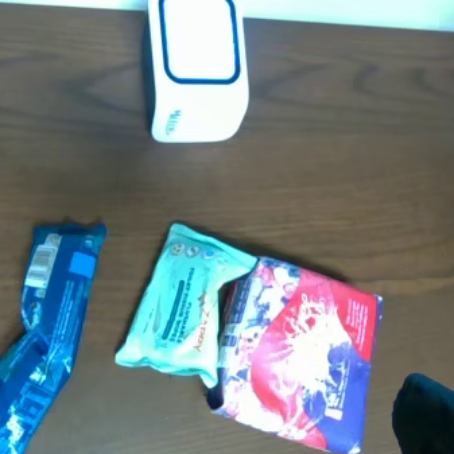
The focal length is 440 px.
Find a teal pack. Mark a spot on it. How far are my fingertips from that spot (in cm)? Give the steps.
Where the fingertips would meet: at (179, 398), depth ≈ 9.5 cm
Teal pack: at (173, 337), depth ≈ 33.6 cm
Ahead = object depth - fingertip depth = 33.6 - 9.5 = 24.1 cm
Right of the fingertips ≈ -0.7 cm
Down from the fingertips ≈ 3.9 cm
Total distance = √(ahead² + right² + down²) = √(24.1² + (-0.7)² + 3.9²) = 24.4 cm
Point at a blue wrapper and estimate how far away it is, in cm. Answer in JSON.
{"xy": [26, 379], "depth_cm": 30.3}
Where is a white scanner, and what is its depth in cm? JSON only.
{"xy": [197, 82], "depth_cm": 38.1}
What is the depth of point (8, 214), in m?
0.369
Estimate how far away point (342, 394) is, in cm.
32.7
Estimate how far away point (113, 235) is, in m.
0.386
